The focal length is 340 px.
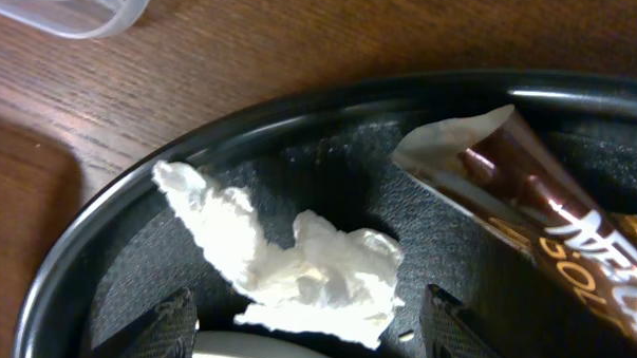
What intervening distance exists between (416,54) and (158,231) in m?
0.11

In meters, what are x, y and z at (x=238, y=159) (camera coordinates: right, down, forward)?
(-0.025, -0.006, 0.108)

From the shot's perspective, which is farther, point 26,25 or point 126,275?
point 126,275

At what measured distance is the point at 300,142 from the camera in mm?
107

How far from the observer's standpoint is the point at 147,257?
13.3 centimetres

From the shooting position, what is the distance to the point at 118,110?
117mm

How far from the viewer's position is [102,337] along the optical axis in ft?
0.49

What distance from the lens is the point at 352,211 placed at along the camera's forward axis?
115mm

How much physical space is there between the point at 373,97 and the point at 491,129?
3.3 centimetres

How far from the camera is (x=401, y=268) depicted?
0.395 feet

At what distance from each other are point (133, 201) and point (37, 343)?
0.280ft

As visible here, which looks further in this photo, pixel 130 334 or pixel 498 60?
pixel 498 60

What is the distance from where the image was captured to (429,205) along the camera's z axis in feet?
0.36

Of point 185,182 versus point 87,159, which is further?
point 87,159

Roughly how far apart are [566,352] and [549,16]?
113mm

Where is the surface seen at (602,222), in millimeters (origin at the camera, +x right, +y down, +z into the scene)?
(54, 8, 65)

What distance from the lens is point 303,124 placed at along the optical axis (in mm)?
92

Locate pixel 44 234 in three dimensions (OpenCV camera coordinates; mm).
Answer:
(-116, 24, 141)

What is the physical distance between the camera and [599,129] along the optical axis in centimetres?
9.2

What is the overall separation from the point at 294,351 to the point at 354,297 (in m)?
0.06

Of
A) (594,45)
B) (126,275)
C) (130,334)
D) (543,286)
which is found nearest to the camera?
(130,334)

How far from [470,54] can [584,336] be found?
10.5 centimetres

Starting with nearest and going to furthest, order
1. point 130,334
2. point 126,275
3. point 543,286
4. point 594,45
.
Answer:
1. point 130,334
2. point 594,45
3. point 543,286
4. point 126,275
